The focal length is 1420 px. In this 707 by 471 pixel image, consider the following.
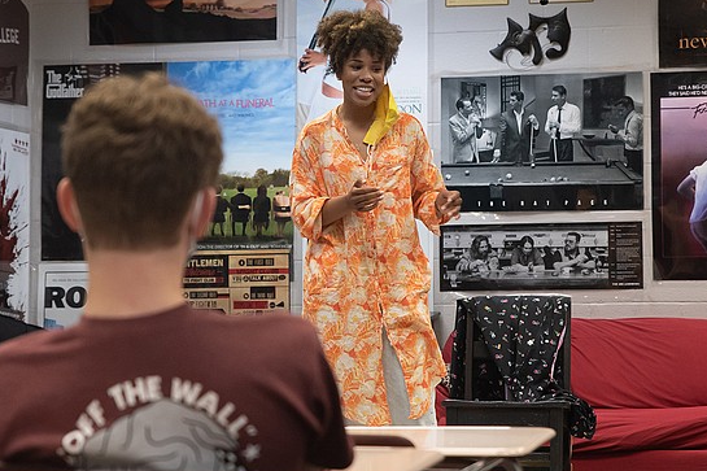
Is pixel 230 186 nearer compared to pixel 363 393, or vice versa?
pixel 363 393

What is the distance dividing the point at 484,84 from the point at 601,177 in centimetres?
77

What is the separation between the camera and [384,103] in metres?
4.59

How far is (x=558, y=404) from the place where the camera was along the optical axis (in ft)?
18.4

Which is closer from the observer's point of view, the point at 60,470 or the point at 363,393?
the point at 60,470

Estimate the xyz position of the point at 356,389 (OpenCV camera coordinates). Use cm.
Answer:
(1, 49, 450)

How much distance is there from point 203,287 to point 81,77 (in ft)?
4.42

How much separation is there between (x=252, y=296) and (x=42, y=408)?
5.97 meters

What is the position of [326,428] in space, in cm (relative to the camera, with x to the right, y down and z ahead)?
(-3, 24, 173)

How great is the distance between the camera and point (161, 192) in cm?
163

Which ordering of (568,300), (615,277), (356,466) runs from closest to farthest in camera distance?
(356,466) → (568,300) → (615,277)

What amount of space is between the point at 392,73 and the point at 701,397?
2283 mm

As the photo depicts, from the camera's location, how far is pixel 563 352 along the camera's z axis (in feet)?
19.6

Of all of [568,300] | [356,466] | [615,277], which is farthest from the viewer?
[615,277]

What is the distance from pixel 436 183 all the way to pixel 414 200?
3.8 inches

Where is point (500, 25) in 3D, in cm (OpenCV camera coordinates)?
(76, -109, 731)

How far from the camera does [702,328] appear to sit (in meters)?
6.82

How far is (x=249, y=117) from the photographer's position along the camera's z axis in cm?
758

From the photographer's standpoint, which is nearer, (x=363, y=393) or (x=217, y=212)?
(x=363, y=393)

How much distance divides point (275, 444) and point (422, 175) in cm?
303

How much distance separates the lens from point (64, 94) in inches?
308

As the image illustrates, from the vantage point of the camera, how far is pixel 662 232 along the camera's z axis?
7095 mm

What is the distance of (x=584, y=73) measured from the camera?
23.6 feet
